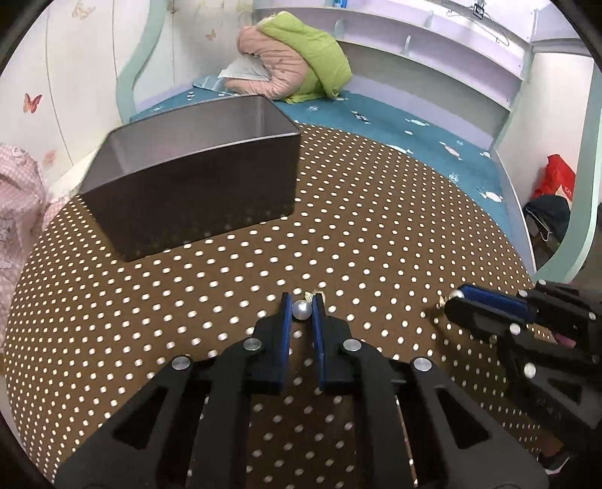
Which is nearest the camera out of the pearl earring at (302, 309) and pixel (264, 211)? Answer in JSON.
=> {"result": "pearl earring at (302, 309)"}
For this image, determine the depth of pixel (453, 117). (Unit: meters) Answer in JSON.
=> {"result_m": 1.082}
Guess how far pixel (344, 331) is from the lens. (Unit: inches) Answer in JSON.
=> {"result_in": 3.4}
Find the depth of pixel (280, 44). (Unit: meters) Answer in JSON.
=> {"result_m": 0.863}
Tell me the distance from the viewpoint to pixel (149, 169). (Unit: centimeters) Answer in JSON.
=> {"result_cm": 9.7}
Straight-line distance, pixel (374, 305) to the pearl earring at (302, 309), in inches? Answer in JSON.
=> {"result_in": 1.9}
